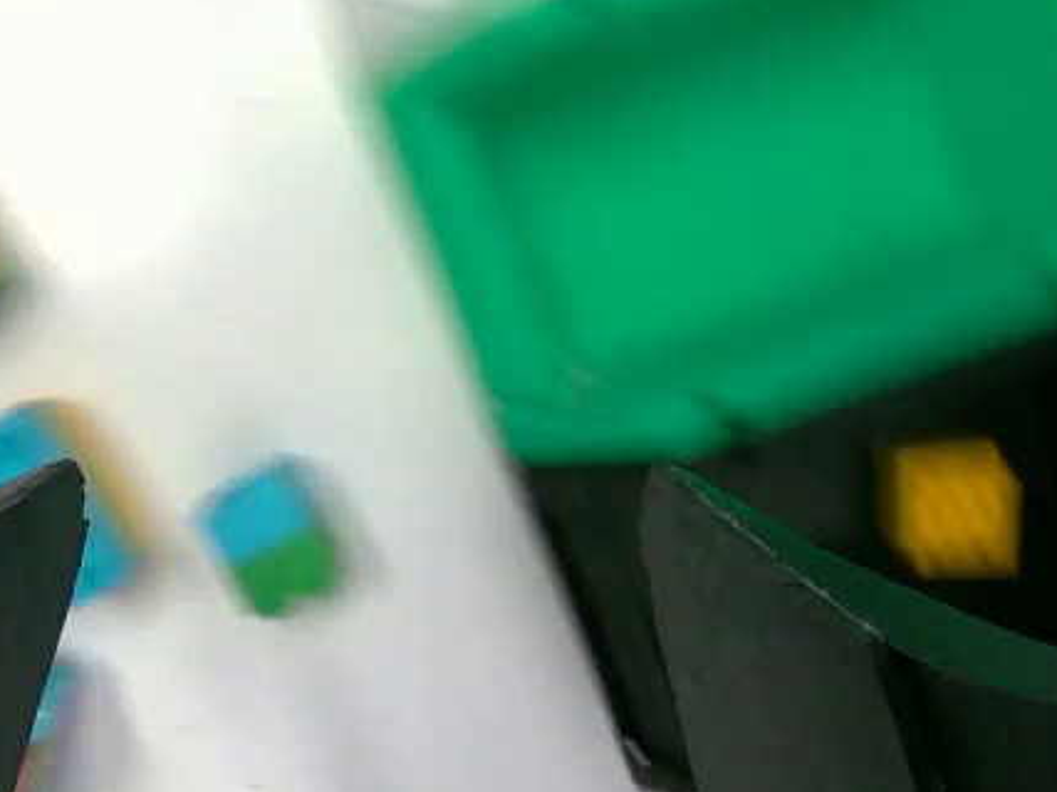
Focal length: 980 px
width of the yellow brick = 45 mm.
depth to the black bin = 318 mm.
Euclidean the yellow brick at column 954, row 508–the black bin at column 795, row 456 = 51 mm.
